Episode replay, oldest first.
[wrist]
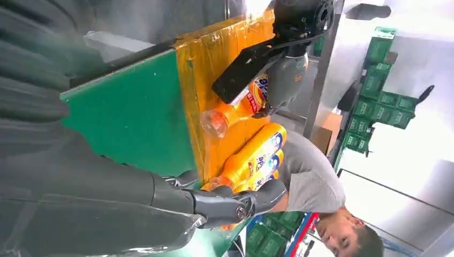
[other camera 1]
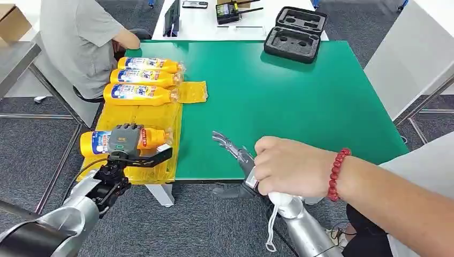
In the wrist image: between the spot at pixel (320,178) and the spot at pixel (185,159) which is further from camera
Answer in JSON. {"answer": "spot at pixel (320,178)"}
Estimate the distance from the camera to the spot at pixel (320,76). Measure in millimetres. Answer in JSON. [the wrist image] {"answer_mm": 1058}
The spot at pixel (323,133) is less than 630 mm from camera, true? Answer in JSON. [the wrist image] {"answer": false}
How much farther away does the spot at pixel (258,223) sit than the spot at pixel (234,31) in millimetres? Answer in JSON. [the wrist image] {"answer_mm": 2371}
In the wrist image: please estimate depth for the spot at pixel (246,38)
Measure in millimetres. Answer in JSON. {"answer_mm": 488}
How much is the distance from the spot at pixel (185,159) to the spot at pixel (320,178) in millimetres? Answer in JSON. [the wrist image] {"answer_mm": 582}
